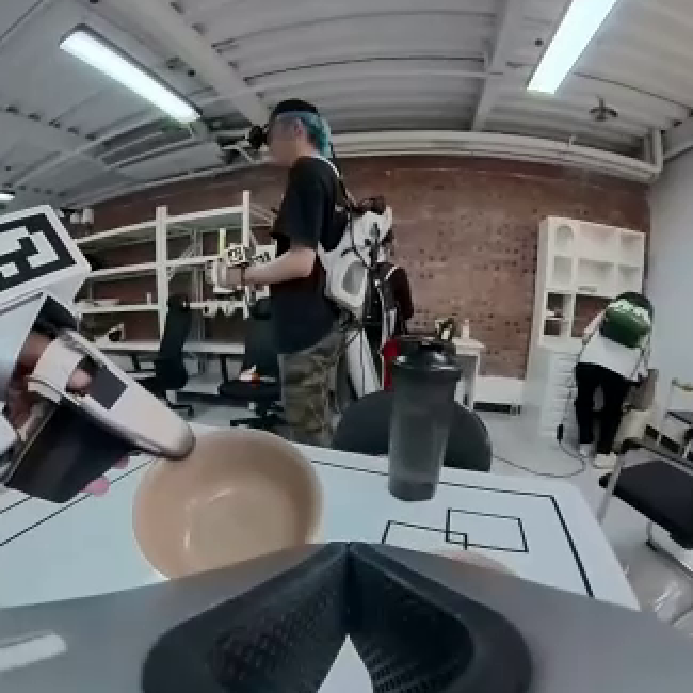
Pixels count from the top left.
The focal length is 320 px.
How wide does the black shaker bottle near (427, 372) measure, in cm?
7.1 cm.
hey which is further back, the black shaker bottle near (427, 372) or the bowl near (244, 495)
The black shaker bottle.
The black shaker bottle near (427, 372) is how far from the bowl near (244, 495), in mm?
239 mm.
